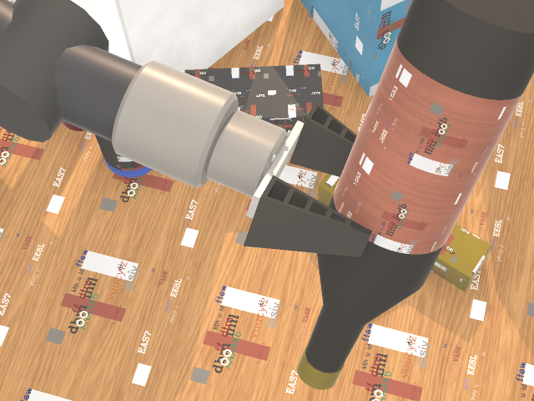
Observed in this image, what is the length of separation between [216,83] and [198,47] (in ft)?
0.24

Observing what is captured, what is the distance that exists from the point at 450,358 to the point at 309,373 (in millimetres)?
290

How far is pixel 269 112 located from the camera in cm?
92.7

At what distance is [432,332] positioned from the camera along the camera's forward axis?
0.89m

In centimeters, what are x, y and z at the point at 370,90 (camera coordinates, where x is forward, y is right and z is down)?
(100.7, 11.6, -12.3)

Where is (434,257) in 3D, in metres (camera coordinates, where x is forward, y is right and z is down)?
(0.551, 0.103, 0.035)

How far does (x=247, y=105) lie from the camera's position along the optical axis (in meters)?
0.93

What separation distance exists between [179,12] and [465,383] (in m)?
0.47

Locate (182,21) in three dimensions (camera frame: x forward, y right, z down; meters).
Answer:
(0.938, -0.088, -0.187)

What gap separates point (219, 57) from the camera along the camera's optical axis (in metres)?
1.04

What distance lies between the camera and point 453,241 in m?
0.89

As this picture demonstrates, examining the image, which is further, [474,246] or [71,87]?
[474,246]

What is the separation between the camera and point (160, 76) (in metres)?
0.55

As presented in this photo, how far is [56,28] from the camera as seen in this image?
55.9 centimetres

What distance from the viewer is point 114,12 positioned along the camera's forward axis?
3.520ft

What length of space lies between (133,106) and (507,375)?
1.658 ft

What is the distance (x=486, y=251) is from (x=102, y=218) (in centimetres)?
40.0

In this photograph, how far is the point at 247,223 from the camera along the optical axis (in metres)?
0.95

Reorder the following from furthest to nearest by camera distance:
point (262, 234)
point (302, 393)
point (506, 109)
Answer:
point (302, 393)
point (262, 234)
point (506, 109)

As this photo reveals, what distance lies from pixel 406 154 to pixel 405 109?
2.6 centimetres

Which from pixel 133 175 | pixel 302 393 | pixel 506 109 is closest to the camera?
pixel 506 109

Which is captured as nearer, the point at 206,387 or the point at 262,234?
the point at 262,234
